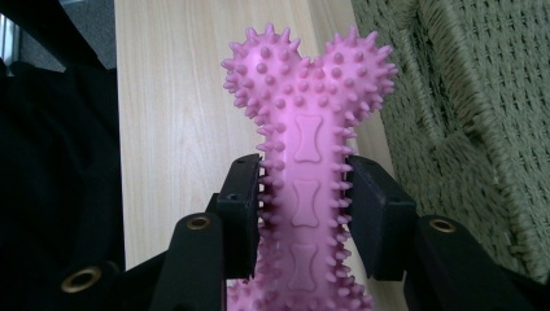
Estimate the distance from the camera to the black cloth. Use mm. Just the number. 311
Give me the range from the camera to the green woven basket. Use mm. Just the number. 135
